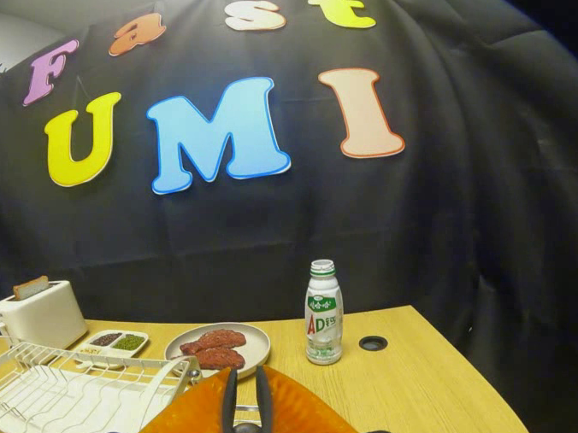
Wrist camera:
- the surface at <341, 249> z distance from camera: 0.64 m
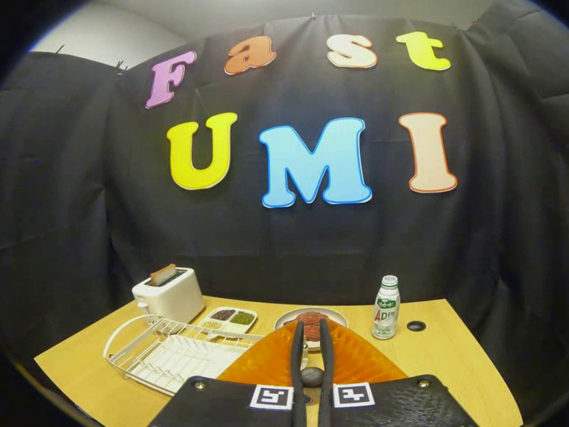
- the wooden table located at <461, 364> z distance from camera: 0.31 m
